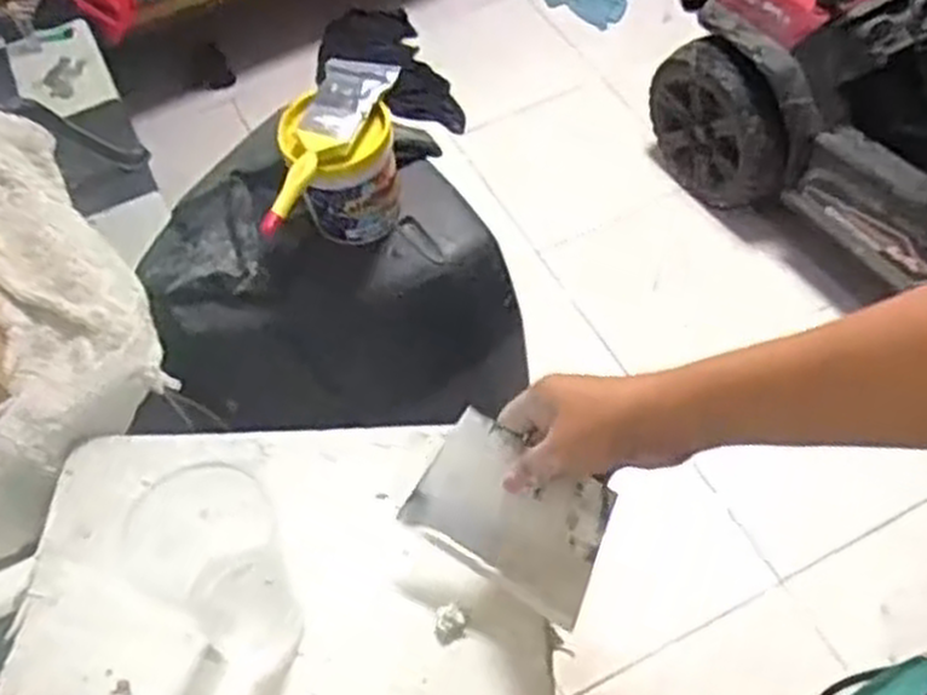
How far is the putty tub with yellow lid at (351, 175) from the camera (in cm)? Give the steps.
Endpoints: (379, 101), (379, 240)
Real size ≈ 15.0 cm
Apparent size = 240 - 101 = 139 px
Focal length ≈ 950 px
Distance = focal length * real size / apparent size = 950 * 15.0 / 139 = 102.5 cm
